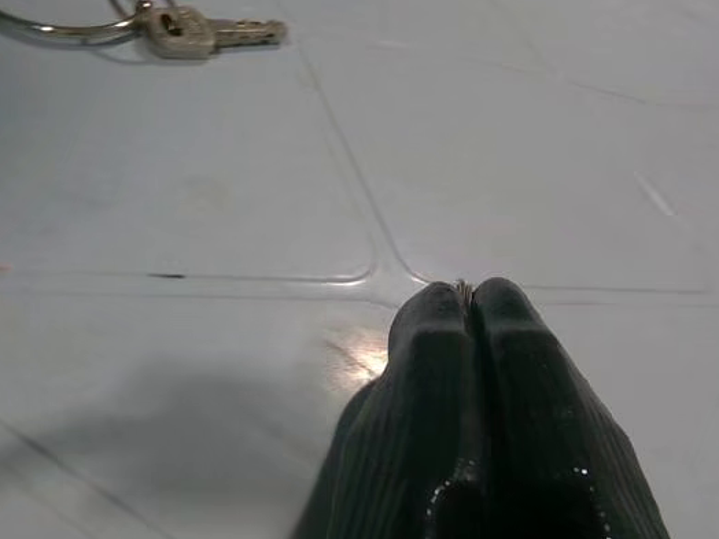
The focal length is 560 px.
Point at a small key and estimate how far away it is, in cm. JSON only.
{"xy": [181, 33], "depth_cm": 15.5}
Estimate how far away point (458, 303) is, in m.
0.102
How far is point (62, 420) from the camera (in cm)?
9.1
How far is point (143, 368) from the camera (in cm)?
10.0
